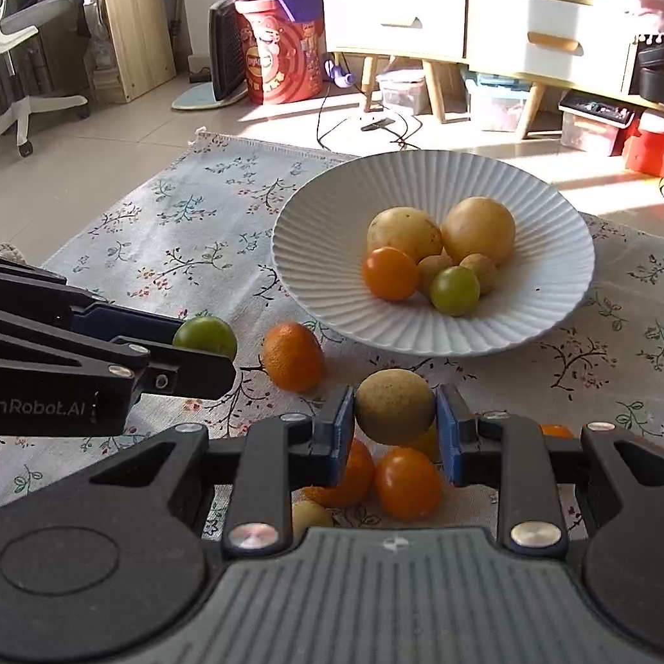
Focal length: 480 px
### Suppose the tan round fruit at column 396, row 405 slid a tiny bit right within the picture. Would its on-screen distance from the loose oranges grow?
Yes.

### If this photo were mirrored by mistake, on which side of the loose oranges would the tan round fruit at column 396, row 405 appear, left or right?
Left.

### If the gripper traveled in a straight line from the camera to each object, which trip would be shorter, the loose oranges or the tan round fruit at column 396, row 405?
The tan round fruit.

